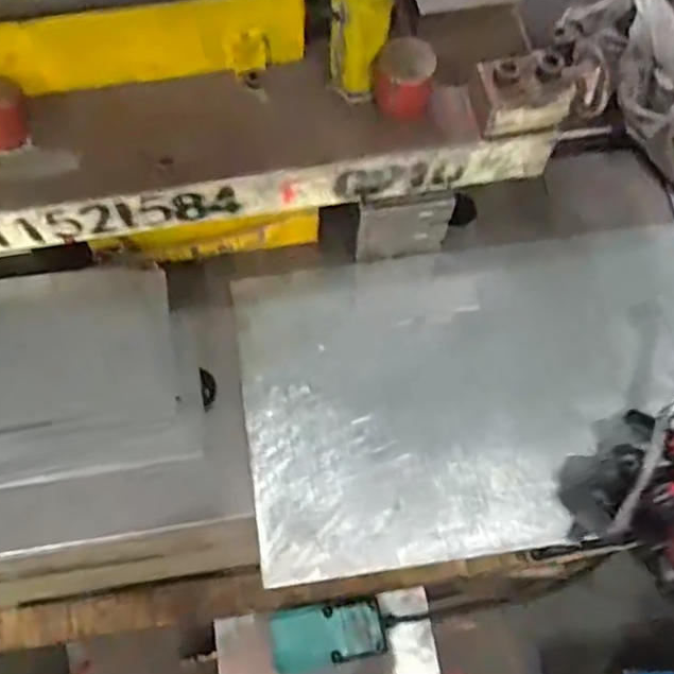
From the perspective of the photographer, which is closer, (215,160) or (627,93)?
(215,160)

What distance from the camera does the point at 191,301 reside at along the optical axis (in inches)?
23.50

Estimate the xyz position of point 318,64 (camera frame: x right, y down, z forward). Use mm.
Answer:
(-14, -204, 539)

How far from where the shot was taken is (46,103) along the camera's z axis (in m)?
0.52

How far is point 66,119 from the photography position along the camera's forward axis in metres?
0.53

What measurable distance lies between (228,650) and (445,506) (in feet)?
2.92

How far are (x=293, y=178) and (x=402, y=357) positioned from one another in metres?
0.18

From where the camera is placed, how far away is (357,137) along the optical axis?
551 millimetres

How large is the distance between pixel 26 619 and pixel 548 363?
106.6 centimetres

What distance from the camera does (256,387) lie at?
58.4 centimetres

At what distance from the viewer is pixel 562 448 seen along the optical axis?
572mm

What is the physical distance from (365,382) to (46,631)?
96.6 centimetres

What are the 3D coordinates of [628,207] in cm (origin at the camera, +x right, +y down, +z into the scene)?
(26.5, -11.7, 65.8)

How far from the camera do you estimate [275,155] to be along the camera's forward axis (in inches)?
21.82

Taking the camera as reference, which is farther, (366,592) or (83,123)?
(366,592)

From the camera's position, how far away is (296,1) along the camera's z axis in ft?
1.68

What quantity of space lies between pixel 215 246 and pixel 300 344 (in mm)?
109

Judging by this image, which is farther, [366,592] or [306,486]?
[366,592]

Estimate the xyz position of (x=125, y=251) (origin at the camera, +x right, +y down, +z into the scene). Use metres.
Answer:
(-0.176, -0.071, 0.583)

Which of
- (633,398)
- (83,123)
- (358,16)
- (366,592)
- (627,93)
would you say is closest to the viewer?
(358,16)

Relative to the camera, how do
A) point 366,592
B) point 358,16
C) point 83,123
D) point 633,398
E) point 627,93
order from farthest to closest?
point 366,592 > point 627,93 > point 633,398 > point 83,123 > point 358,16

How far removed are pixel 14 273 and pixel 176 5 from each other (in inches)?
9.52

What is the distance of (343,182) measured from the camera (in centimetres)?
54.0
